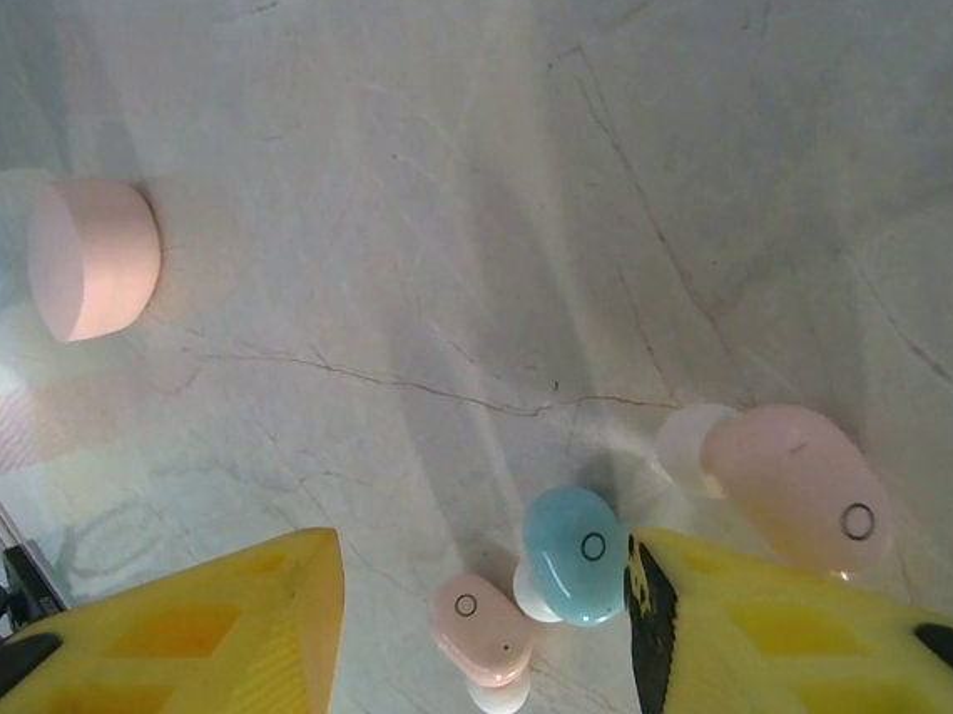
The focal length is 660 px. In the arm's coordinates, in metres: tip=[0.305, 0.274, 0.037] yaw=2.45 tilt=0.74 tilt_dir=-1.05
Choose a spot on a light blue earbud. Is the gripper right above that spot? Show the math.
Light blue earbud: pixel (574, 537)
Where the gripper would land: (545, 519)
Gap right in the picture ≈ 0.005 m
Gap up in the picture ≈ -0.001 m
Picture right, in the arm's axes = (cos(yaw), sin(yaw)) = (cos(2.45), sin(2.45)) = (-0.770, 0.638)
Picture up, in the arm's axes = (-sin(yaw), cos(yaw)) = (-0.638, -0.770)
Move = gap right * picture right + gap up * picture up = 0.005 * (-0.770, 0.638) + (-0.001) * (-0.638, -0.770) = (-0.003, 0.004) m
New position = tip + move = (0.305, 0.274) + (-0.003, 0.004) = (0.302, 0.278) m
Length of the move = sqrt((-0.003)^2 + 0.004^2) = 0.005 m
Lined up (within 0.02 m)? 0.005 < 0.02, so yes
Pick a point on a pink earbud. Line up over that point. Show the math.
Pink earbud: pixel (482, 631)
Where the gripper would land: (545, 519)
Gap right in the picture ≈ -0.014 m
Gap up in the picture ≈ -0.029 m
Picture right, in the arm's axes = (cos(yaw), sin(yaw)) = (cos(2.45), sin(2.45)) = (-0.770, 0.638)
Picture up, in the arm's axes = (-sin(yaw), cos(yaw)) = (-0.638, -0.770)
Move = gap right * picture right + gap up * picture up = -0.014 * (-0.770, 0.638) + (-0.029) * (-0.638, -0.770) = (0.029, 0.013) m
New position = tip + move = (0.305, 0.274) + (0.029, 0.013) = (0.334, 0.287) m
Length of the move = sqrt(0.029^2 + 0.013^2) = 0.032 m
Lined up already (within 0.02 m)? 0.032 >= 0.02, so no
